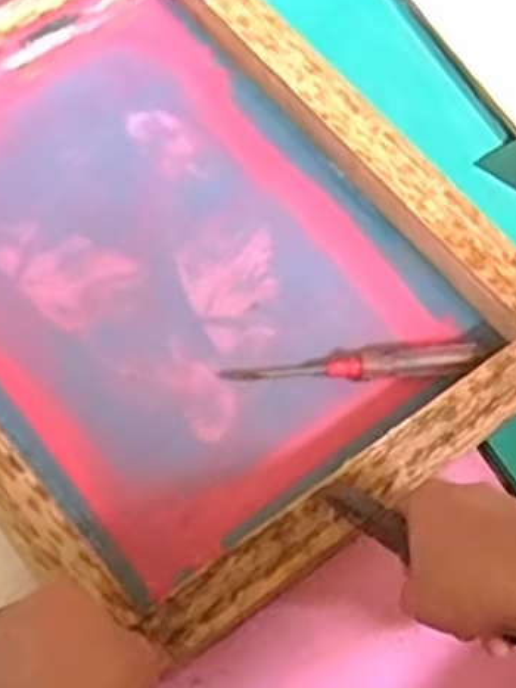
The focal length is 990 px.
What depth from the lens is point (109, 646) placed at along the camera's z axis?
45.8 centimetres

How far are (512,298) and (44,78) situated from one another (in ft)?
1.265

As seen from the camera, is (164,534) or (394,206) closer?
(164,534)

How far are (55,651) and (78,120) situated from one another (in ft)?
1.453

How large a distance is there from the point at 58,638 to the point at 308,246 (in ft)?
1.150

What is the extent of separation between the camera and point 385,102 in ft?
2.510

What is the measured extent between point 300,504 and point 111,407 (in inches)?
5.61

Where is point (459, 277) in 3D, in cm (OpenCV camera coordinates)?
(13.6, -4.4, 67.3)

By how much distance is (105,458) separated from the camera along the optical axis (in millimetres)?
630

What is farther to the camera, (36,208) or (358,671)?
(36,208)

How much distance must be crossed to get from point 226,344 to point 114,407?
0.086m

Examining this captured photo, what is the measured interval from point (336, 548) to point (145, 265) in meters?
0.240

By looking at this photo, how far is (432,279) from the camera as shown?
68.9 centimetres

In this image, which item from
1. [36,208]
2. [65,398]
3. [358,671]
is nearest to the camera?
[358,671]

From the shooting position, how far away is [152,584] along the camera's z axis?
1.990ft

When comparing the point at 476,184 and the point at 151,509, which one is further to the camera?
the point at 476,184

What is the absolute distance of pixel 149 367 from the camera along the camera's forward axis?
65.8 centimetres

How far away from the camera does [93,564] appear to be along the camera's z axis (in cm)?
57.0

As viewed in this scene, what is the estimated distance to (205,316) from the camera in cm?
67.9

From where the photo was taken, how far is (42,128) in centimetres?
76.0

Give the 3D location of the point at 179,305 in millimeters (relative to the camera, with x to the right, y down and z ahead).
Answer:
(-54, -26, 681)

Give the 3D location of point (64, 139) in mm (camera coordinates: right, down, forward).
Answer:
(-145, -153, 758)

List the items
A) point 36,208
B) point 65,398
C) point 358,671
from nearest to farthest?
1. point 358,671
2. point 65,398
3. point 36,208
